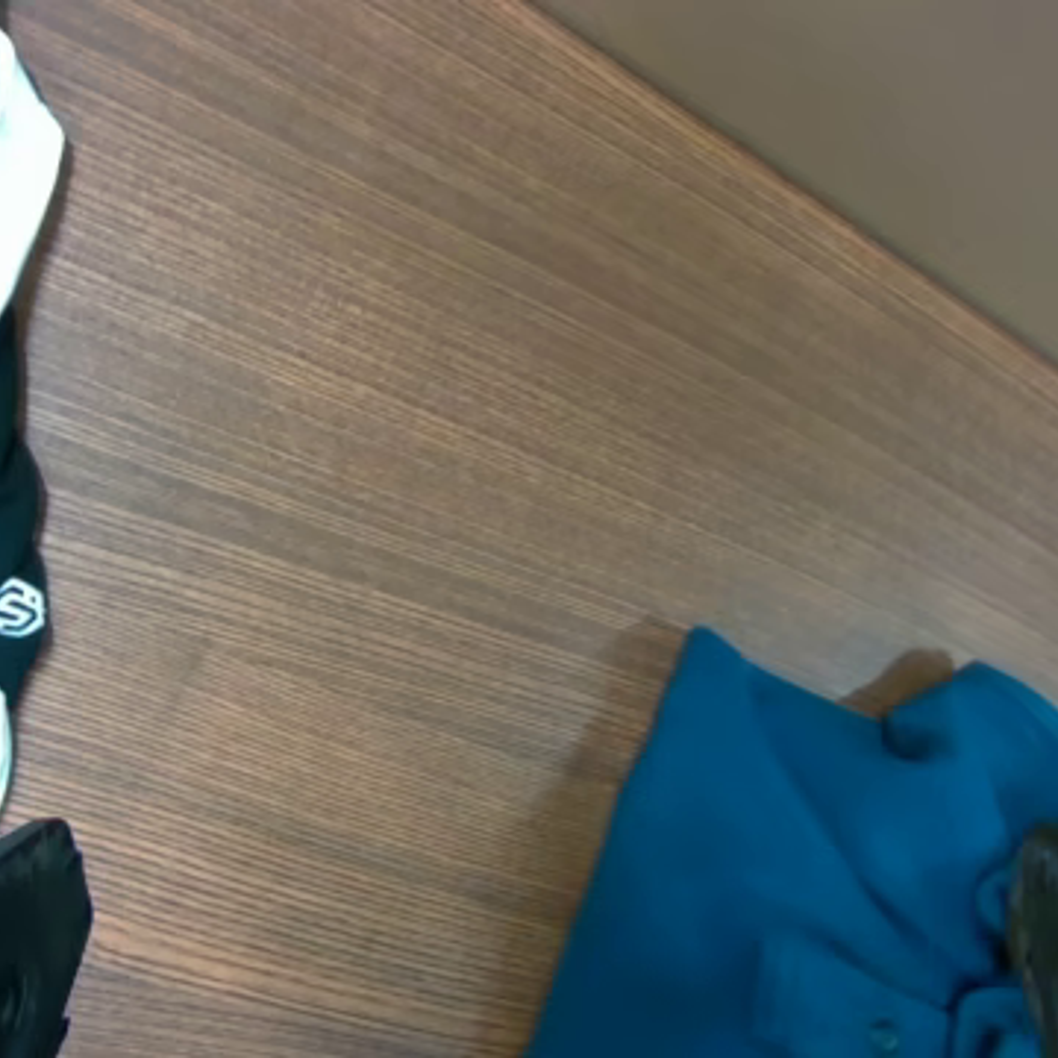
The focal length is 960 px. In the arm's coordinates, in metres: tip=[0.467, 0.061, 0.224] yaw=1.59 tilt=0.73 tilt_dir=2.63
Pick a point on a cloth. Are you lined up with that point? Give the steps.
Cloth: pixel (797, 897)
Spot straight below the gripper: (246, 735)
Offset right in the picture ≈ 0.198 m
Offset up in the picture ≈ -0.061 m
Picture right, in the arm's axes = (cos(yaw), sin(yaw)) = (cos(1.59), sin(1.59)) = (-0.019, 1.000)
Picture up, in the arm's axes = (-sin(yaw), cos(yaw)) = (-1.000, -0.019)
Move = offset right × picture right + offset up × picture up = 0.198 × (-0.019, 1.000) + (-0.061) × (-1.000, -0.019) = (0.057, 0.199) m
Target = tip + move = (0.467, 0.061) + (0.057, 0.199) = (0.524, 0.260) m
Length of the move = √(0.057² + 0.199²) = 0.207 m
Lined up (within 0.02 m)? 0.207 ≥ 0.02, so no
